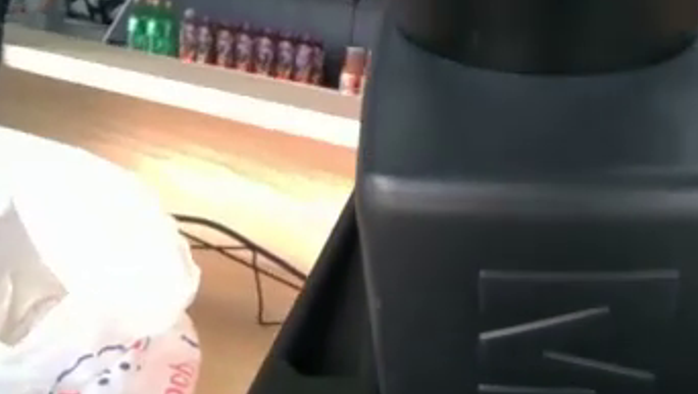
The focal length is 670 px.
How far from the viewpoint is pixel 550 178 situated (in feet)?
0.168

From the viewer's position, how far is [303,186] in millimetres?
620

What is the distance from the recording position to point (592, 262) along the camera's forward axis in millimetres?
53

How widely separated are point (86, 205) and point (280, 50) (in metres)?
1.679

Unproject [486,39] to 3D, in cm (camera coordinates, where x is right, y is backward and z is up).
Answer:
(1.3, -6.0, 1.4)

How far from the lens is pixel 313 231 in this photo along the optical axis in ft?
2.054

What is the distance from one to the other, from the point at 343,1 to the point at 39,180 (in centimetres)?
181.7

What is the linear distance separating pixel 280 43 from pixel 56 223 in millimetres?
1690

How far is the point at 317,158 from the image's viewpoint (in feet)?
1.982

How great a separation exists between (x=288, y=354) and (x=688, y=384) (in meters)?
0.046

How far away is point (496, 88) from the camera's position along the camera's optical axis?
0.059m

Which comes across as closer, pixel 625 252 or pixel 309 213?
pixel 625 252

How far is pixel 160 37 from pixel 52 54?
4.911 feet

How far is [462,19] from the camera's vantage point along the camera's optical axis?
0.199 ft

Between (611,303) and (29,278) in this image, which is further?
(29,278)

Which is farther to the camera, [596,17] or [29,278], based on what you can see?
[29,278]

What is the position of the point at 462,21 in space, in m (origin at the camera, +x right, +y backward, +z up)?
(0.010, -0.061, 0.016)

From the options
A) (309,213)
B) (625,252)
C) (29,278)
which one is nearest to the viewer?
(625,252)

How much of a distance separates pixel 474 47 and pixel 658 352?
1.29 inches

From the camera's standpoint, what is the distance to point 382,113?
0.059 m

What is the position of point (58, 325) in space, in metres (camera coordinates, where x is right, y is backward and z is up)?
(-0.137, -0.349, -0.063)

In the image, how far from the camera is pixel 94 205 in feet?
1.437

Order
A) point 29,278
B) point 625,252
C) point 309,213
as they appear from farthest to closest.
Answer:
point 309,213 > point 29,278 > point 625,252
